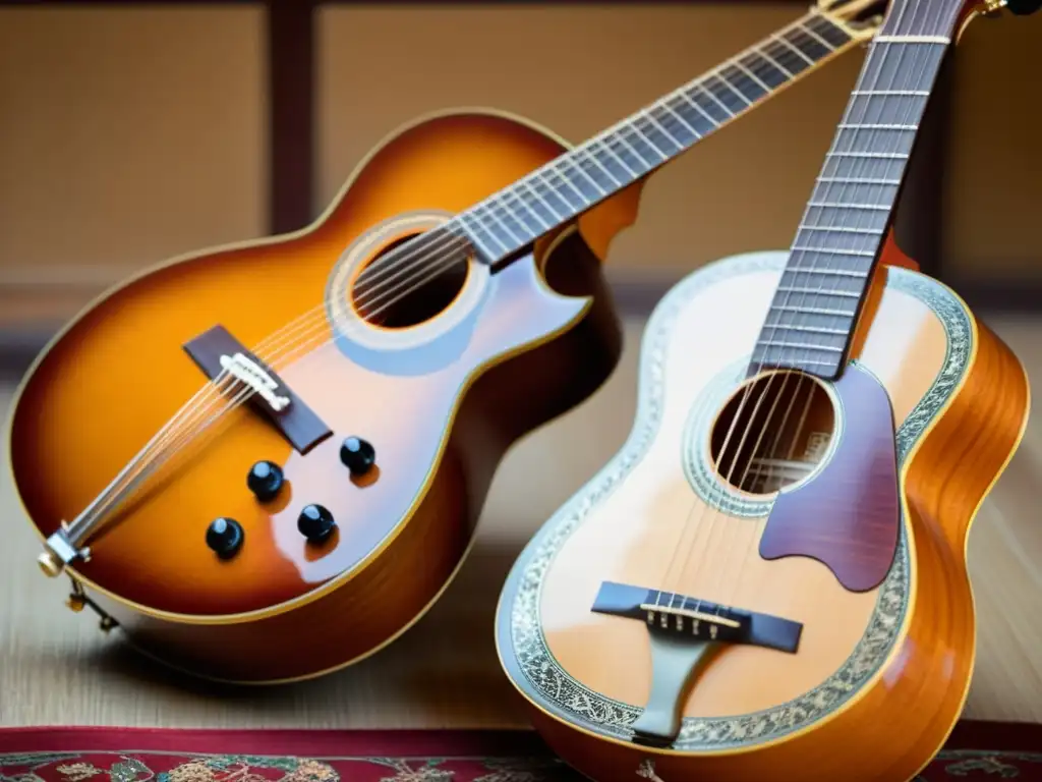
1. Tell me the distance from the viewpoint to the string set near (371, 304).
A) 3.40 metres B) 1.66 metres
B) 1.66 metres
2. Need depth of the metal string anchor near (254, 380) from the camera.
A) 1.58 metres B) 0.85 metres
A) 1.58 metres
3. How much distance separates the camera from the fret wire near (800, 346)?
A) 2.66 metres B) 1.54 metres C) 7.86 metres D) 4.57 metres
B) 1.54 metres
